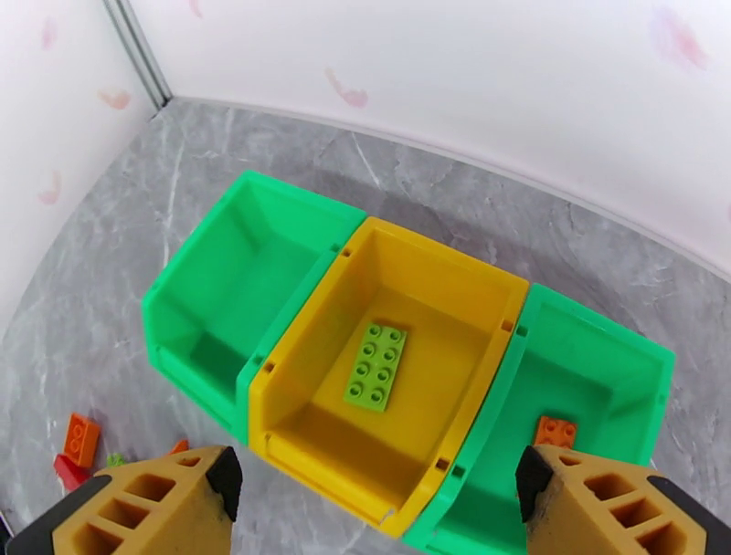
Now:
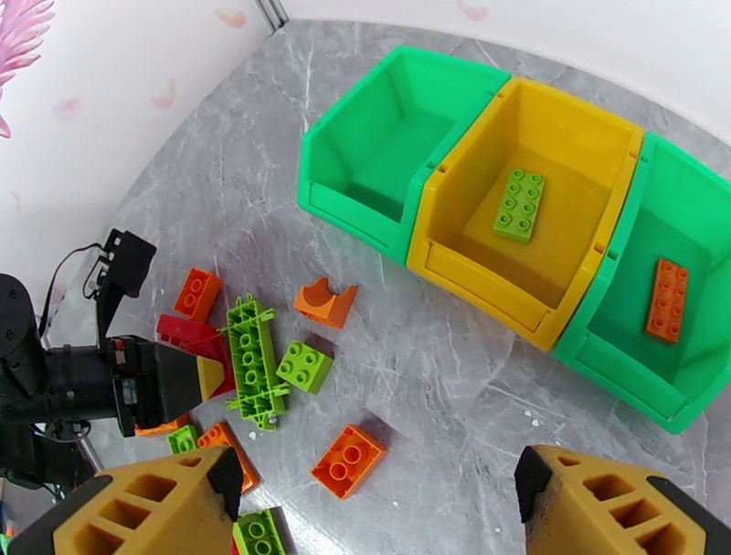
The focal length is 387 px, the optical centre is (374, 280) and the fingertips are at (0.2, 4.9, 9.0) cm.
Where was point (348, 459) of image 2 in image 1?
out of view
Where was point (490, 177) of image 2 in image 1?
[344, 332]
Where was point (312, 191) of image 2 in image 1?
[159, 355]
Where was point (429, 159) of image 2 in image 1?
[259, 348]
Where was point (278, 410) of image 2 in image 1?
out of view
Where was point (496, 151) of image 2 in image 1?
[350, 304]
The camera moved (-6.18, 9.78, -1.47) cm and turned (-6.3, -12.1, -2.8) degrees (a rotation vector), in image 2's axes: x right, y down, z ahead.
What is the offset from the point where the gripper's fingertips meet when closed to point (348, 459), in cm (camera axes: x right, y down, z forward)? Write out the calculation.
Same point in image 1: out of view, so can't triangulate
Depth by eye ≈ 24.5 cm
Right of the camera ≈ -1.8 cm
Down from the camera ≈ 12.4 cm
Offset = (right, down, depth) - fingertips = (-1.8, 12.4, 24.5) - (0.2, 4.9, 9.0) = (-2.0, 7.5, 15.5) cm
Would the fingertips close on that exact spot? no
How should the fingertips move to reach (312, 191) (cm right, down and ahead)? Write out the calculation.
Same point in image 1: (159, 355)
Lens distortion: too large to triangulate
Depth by eye ≈ 32.0 cm
Right of the camera ≈ -5.3 cm
Down from the camera ≈ -7.6 cm
Offset = (right, down, depth) - fingertips = (-5.3, -7.6, 32.0) - (0.2, 4.9, 9.0) = (-5.5, -12.5, 23.0) cm
Would the fingertips close on that exact spot? no
